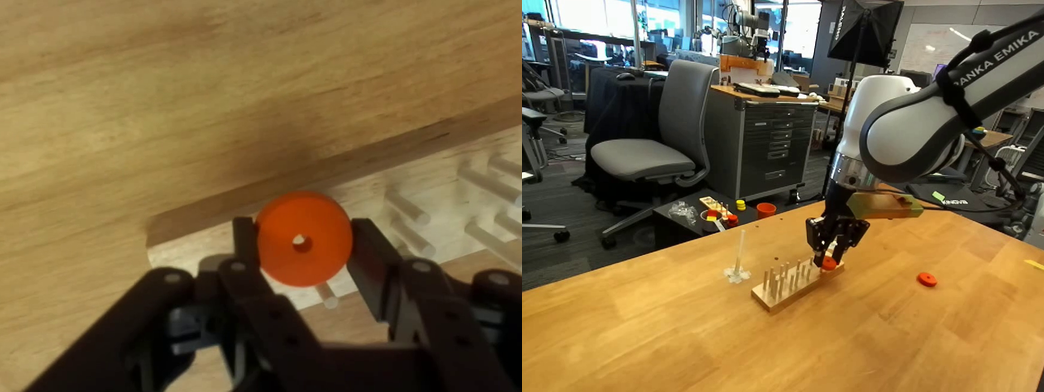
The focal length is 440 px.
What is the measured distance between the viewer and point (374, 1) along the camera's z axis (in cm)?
17.8

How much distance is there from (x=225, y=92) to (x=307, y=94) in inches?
1.35

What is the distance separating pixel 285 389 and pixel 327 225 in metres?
0.09

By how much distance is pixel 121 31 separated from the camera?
0.16 m

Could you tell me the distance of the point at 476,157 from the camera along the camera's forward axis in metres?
0.20

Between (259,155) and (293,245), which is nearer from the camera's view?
(293,245)

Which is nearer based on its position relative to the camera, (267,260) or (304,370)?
(304,370)

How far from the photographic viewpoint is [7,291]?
0.613 feet

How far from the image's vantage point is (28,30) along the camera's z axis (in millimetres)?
156

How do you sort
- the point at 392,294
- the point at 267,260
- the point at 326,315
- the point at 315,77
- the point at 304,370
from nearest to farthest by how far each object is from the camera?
the point at 304,370 → the point at 392,294 → the point at 267,260 → the point at 315,77 → the point at 326,315

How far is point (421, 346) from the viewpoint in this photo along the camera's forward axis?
9.7cm

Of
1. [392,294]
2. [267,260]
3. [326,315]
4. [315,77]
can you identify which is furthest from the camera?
[326,315]

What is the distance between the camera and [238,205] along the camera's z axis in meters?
0.19

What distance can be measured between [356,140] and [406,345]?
10.9 centimetres

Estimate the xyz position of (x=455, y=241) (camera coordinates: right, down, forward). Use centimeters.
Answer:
(8.8, 2.1, 21.0)

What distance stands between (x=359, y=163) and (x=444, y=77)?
0.05 meters

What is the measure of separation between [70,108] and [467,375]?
0.16 metres

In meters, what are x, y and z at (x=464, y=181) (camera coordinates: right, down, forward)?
(0.086, -0.006, 0.196)

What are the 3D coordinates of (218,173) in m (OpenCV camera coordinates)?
(-0.019, -0.010, 0.188)

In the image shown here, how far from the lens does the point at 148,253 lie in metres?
0.18

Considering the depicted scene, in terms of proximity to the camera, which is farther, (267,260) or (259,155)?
(259,155)

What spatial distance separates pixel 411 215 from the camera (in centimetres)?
18.0
